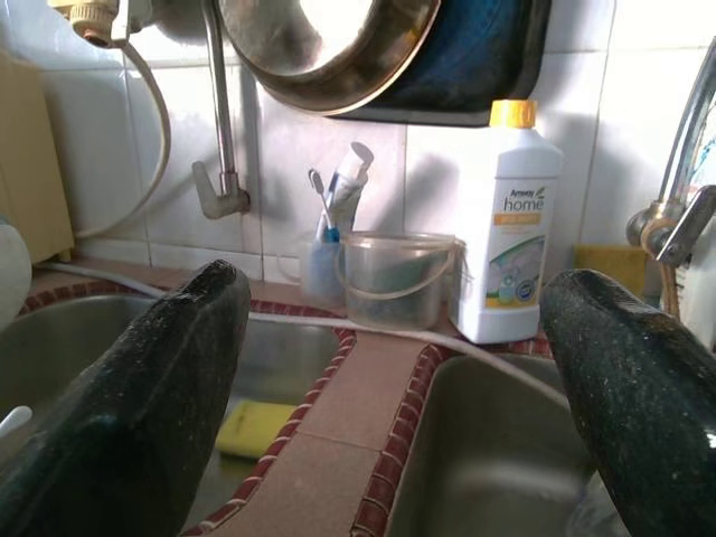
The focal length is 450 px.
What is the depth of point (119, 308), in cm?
57.8
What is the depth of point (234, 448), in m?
0.494
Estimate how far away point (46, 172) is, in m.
0.612
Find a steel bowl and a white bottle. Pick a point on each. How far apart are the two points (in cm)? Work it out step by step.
Steel bowl: at (324, 56), depth ~ 42.1 cm
White bottle: at (508, 190), depth ~ 39.0 cm
Offset across the image ~ 20.8 cm
Depth offset = 42.1 - 39.0 = 3.1 cm
Total distance = sqrt(offset across the image**2 + depth offset**2) = sqrt(20.8**2 + 3.1**2) = 21.0 cm
